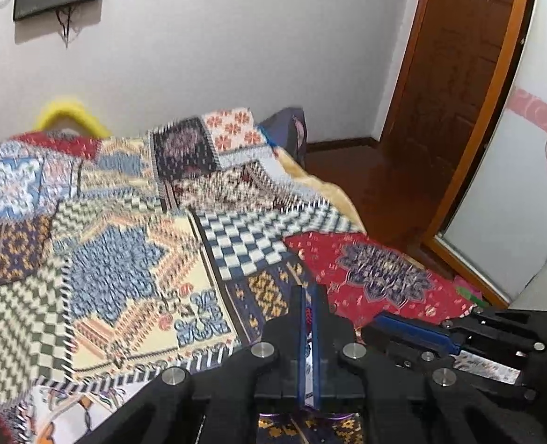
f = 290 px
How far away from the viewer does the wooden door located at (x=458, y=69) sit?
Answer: ~1320 millimeters
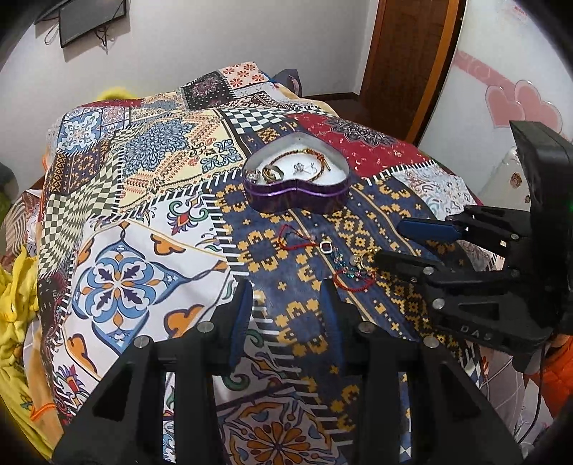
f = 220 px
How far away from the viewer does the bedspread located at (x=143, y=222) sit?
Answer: ~194 millimeters
